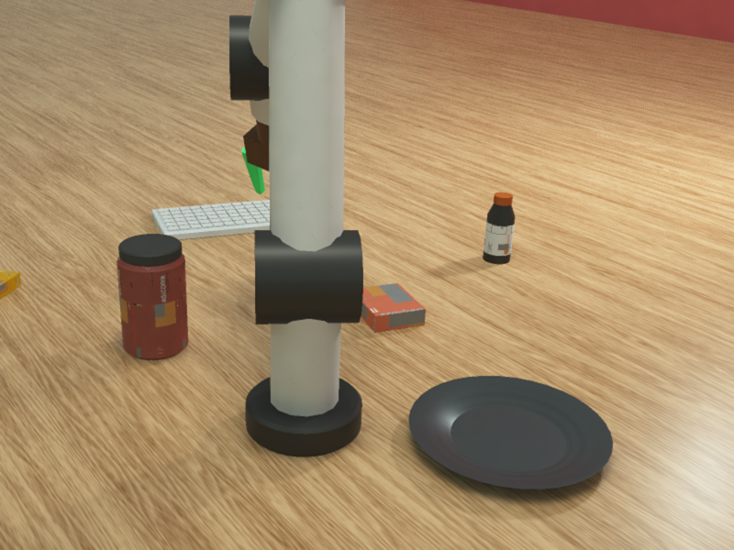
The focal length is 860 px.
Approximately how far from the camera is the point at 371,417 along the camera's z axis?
96.2cm

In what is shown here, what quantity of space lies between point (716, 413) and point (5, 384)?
82.6 centimetres

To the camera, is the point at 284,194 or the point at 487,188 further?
the point at 487,188

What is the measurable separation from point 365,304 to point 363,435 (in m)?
0.279

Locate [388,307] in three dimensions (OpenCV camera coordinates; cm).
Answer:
(2.9, 4.4, 116.9)

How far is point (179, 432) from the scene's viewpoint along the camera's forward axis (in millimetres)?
919

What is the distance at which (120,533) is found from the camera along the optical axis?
76.8 centimetres

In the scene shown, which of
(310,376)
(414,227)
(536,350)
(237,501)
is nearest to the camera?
(237,501)

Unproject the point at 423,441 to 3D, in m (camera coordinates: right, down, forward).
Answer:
(0.059, 0.174, 0.896)

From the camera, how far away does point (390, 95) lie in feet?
8.583

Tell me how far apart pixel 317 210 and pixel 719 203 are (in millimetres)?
1215

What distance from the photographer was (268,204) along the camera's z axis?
5.147 feet

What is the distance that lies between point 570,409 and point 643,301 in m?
0.385

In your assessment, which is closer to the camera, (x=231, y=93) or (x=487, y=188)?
(x=231, y=93)

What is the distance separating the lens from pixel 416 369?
1066mm

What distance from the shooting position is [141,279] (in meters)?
1.008

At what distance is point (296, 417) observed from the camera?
0.892m
